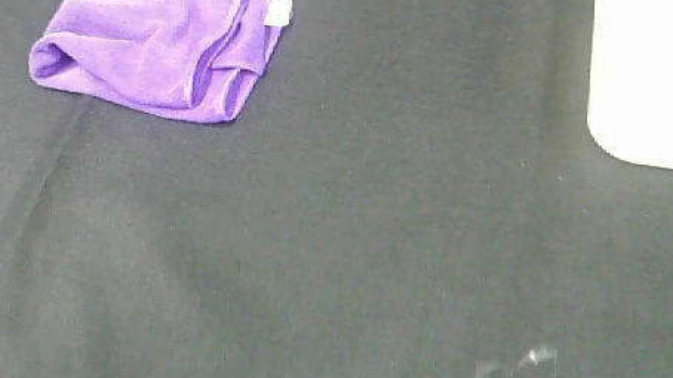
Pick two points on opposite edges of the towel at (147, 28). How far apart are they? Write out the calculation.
Physical size ≈ 16.9 cm
Opposite edges: (61, 6), (269, 60)
Size in the image = √((269 − 61)² + (60 − 6)²) = 215 px
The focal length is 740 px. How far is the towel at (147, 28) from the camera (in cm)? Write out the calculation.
Depth = focal length × physical size / size in the image = 740 × 16.9 / 215 = 58.2 cm
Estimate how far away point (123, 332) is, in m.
0.471
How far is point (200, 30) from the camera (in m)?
0.560
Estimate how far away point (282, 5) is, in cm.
57.6
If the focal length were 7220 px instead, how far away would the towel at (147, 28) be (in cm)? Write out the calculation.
Depth = focal length × physical size / size in the image = 7220 × 16.9 / 215 = 567.5 cm
